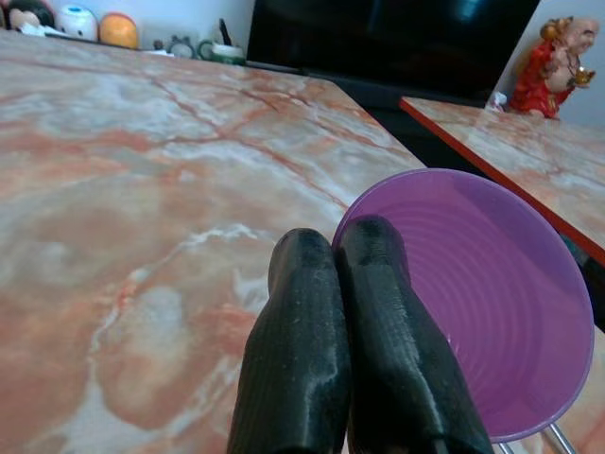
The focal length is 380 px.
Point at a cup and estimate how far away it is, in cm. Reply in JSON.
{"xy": [211, 51], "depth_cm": 118.3}
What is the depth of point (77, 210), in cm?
31.1
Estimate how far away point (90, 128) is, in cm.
42.4
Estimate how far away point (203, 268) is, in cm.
29.4
